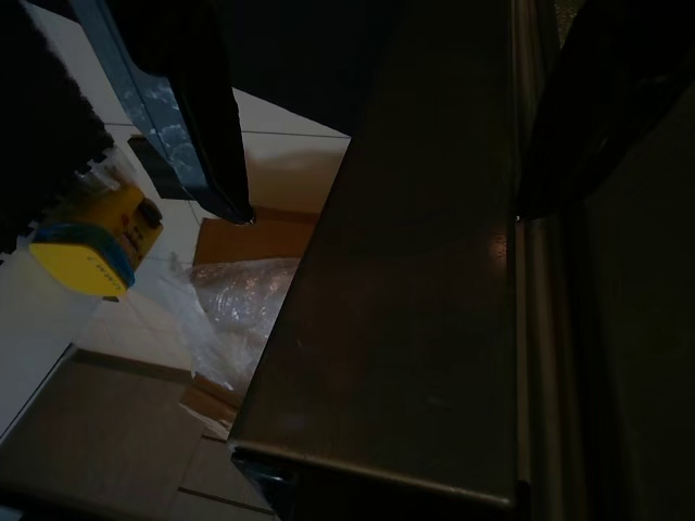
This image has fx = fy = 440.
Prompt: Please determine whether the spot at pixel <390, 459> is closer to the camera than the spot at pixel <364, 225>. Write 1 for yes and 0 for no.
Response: 1

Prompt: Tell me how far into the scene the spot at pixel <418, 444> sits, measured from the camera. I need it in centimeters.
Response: Roughly 7 centimeters

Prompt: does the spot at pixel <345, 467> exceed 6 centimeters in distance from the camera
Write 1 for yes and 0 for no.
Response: 1

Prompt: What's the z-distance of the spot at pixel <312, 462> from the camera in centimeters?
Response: Roughly 8 centimeters

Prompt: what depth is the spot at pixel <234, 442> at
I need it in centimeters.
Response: Roughly 8 centimeters

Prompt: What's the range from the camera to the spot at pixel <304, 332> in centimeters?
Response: Roughly 9 centimeters

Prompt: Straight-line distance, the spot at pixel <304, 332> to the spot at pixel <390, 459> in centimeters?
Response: Roughly 3 centimeters

